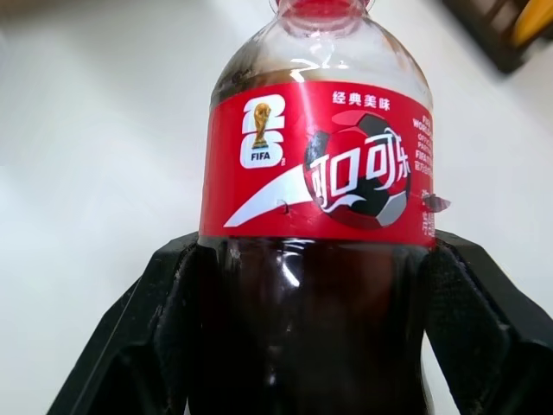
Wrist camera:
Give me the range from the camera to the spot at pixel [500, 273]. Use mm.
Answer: about 68 mm
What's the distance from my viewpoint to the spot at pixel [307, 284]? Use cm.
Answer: about 6.6 cm
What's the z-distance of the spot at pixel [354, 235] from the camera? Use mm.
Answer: about 68 mm
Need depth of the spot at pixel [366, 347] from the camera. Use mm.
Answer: about 68 mm
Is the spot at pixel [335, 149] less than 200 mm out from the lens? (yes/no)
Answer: yes
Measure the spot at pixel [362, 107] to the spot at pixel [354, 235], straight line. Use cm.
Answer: about 2.7 cm
